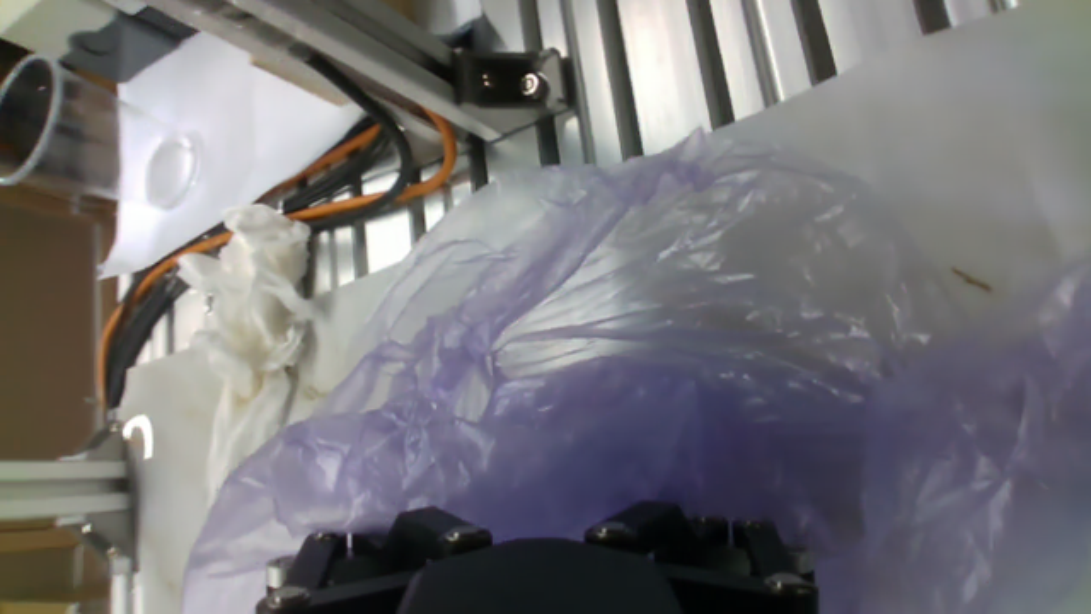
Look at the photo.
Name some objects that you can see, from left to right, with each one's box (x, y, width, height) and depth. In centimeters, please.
1. clear plastic cup: [0, 56, 199, 152], 41.3 cm
2. white paper sheet: [99, 32, 261, 246], 45.9 cm
3. white paper sheet: [119, 266, 278, 348], 45.6 cm
4. crumpled white tissue: [179, 205, 136, 296], 40.0 cm
5. white paper sheet: [721, 0, 370, 314], 25.5 cm

